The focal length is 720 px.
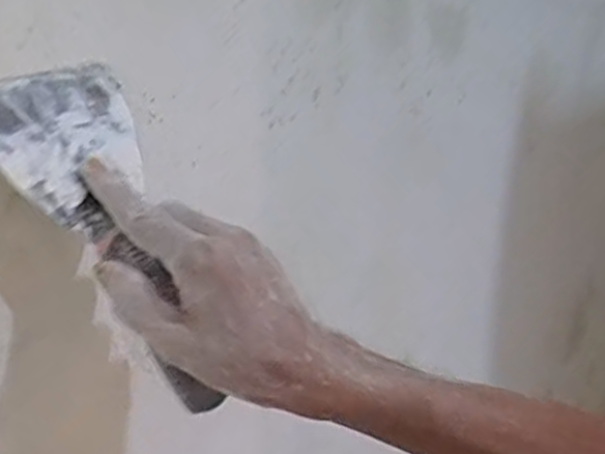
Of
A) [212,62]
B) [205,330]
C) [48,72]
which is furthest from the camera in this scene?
[212,62]

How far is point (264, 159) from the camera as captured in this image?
53.5cm

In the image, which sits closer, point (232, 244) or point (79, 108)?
point (232, 244)

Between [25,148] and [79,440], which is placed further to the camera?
[79,440]

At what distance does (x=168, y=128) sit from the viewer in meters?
0.465

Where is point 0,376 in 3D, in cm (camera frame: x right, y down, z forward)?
(-16.6, 8.2, 39.9)

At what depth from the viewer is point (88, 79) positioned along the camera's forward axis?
1.351ft

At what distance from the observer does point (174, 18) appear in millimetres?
460

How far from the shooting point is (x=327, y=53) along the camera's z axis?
579 mm

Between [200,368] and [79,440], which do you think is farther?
[79,440]

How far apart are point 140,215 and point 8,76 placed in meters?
0.104

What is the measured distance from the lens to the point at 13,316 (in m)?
0.401

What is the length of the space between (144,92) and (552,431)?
11.96 inches

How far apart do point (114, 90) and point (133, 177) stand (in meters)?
0.053

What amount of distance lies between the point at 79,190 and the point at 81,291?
74mm

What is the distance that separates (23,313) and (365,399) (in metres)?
0.197

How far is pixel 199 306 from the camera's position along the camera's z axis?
347mm

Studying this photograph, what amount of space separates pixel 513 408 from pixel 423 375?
4.7 cm

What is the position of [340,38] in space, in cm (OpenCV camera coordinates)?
(3.1, -15.4, 58.6)

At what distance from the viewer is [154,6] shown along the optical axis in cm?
44.8

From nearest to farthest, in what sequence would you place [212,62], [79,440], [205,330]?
[205,330] → [79,440] → [212,62]

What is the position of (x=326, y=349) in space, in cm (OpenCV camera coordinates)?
(1.2, 6.2, 36.4)

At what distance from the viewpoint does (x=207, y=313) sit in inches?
13.66
